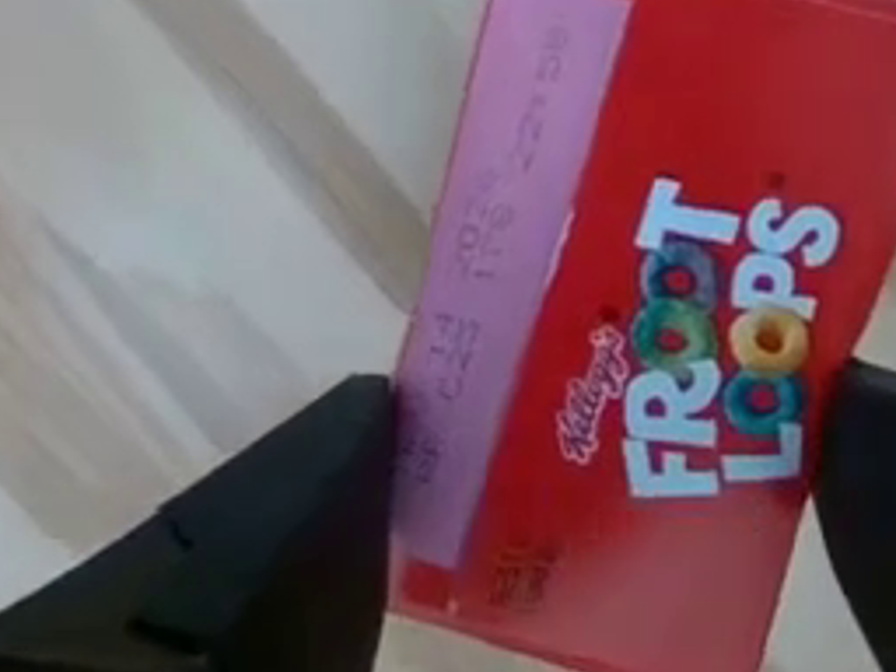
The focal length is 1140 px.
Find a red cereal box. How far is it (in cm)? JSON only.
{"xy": [708, 96], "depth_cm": 9.7}
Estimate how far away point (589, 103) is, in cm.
9.7
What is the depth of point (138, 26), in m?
0.225
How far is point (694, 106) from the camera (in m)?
0.097
